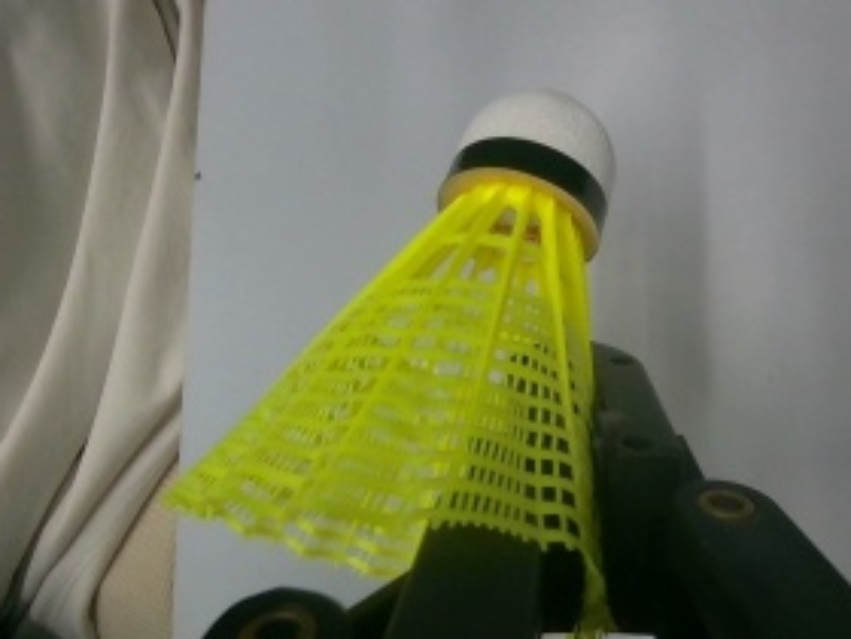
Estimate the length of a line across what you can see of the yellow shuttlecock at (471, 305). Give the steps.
Real size ≈ 6.1 cm
Edge pixels: (385, 573), (540, 93)
Size in the image = √((540 - 385)² + (573 - 93)²) = 504 px
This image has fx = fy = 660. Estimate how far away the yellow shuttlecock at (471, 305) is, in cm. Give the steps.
Depth = focal length × real size / size in the image = 660 × 6.1 / 504 = 8.0 cm
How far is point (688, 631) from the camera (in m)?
0.07
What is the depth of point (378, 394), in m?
0.07
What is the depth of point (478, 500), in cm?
7.1
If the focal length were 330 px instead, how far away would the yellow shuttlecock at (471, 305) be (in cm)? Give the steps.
Depth = focal length × real size / size in the image = 330 × 6.1 / 504 = 4.0 cm
